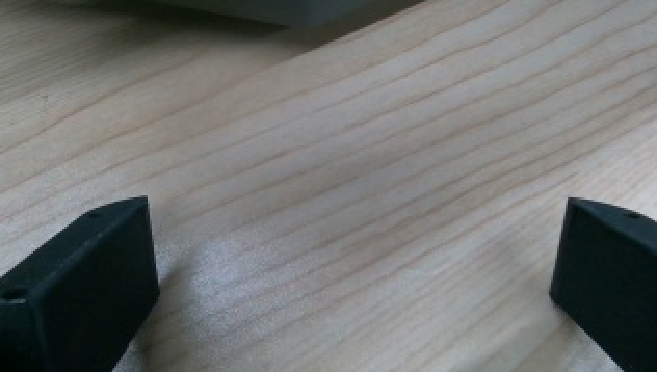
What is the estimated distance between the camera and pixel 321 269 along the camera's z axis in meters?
0.14

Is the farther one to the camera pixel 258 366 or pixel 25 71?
pixel 25 71

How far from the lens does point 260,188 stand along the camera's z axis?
156 millimetres

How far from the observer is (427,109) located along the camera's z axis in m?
0.18

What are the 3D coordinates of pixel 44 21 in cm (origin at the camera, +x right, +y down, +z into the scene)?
(-12.6, -7.3, 19.3)

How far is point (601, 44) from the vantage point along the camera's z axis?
19.6 cm

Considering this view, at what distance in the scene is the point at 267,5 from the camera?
0.551 feet

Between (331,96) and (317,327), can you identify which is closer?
(317,327)

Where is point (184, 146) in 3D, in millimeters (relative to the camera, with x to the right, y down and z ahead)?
(-53, -14, 163)

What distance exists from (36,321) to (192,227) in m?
0.09

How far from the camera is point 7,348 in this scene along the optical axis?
0.204ft

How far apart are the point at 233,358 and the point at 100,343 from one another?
0.184 feet

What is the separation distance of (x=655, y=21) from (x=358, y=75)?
0.445 feet

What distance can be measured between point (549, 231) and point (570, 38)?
0.311 ft

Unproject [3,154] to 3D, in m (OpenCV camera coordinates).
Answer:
(-0.119, -0.011, 0.159)

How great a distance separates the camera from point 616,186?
16.2 cm

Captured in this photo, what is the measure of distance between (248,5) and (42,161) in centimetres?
9.5

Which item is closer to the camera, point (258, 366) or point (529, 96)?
point (258, 366)

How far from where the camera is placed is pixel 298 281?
5.55 inches

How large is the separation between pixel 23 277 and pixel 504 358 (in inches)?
4.84

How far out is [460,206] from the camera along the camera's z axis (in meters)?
0.16
